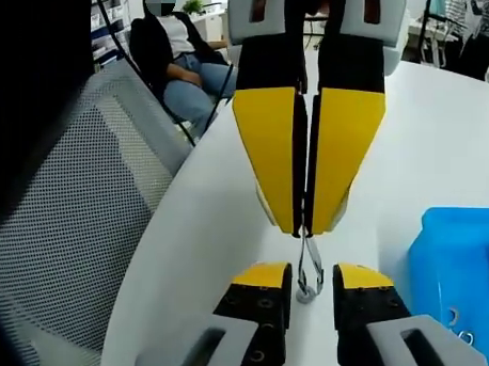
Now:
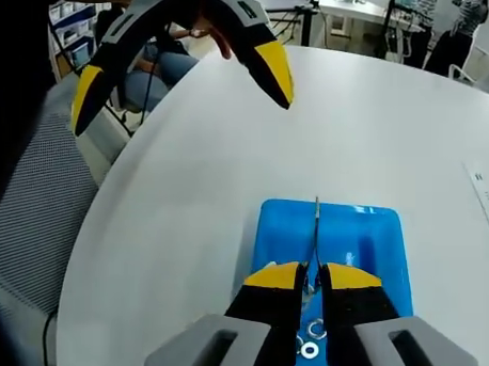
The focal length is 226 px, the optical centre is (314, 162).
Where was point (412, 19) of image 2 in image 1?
[445, 28]
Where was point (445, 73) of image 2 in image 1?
[484, 80]
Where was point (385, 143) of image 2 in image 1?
[475, 150]
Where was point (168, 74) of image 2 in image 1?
[208, 84]
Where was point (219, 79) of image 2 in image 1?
hidden
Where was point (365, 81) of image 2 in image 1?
[435, 90]
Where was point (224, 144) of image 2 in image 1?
hidden
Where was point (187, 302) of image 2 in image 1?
[319, 343]
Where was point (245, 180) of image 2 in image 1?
[362, 190]
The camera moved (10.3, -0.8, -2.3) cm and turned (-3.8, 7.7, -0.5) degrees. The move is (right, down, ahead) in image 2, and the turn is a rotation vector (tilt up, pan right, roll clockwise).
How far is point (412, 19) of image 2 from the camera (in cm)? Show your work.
In image 1: (445, 28)
Lens distortion: too large to triangulate
Estimated depth ≈ 157.7 cm
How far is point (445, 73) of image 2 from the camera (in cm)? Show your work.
In image 1: (484, 80)
Lens distortion: too large to triangulate
Estimated depth ≈ 176.8 cm
